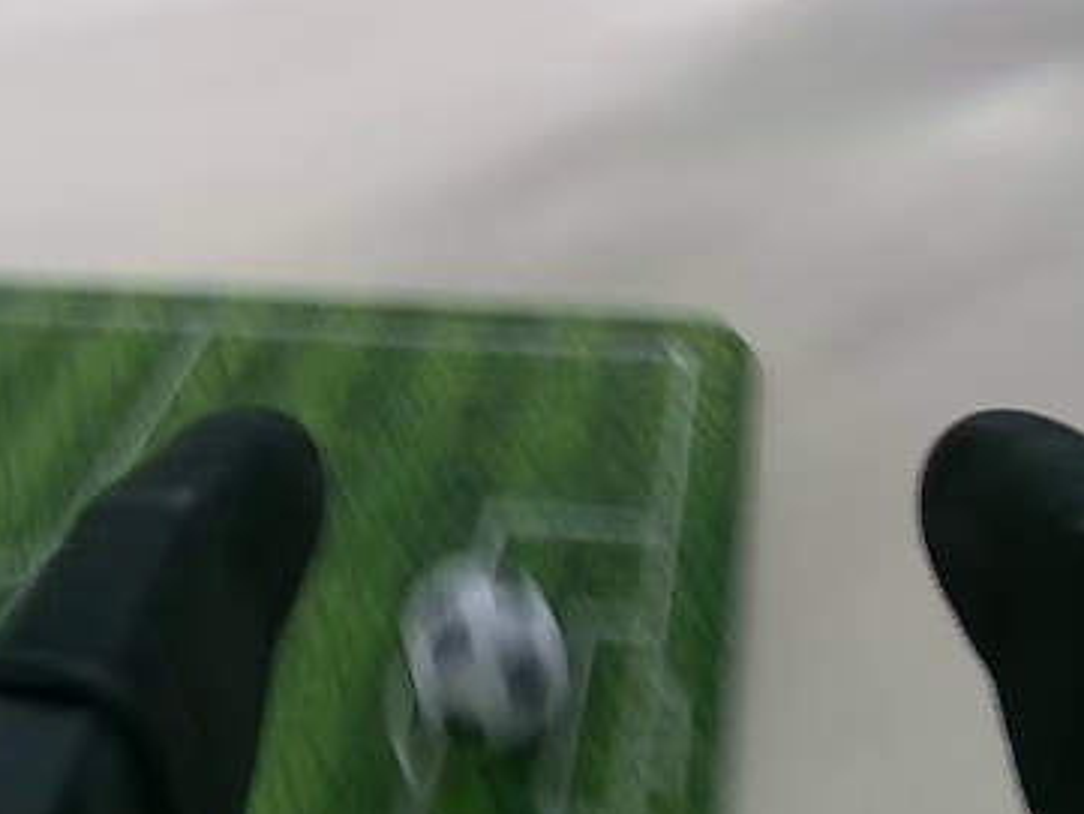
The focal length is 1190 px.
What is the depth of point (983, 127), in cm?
29.6
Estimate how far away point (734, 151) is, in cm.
29.8
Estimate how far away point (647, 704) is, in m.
0.173
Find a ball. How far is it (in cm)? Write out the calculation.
Pixel: (487, 656)
Endpoints: (408, 671), (559, 633)
Size in the image = sqrt((559 - 408)^2 + (671 - 633)^2) = 156 px
Real size ≈ 2.3 cm
Depth = focal length * real size / size in the image = 1190 * 2.3 / 156 = 17.5 cm
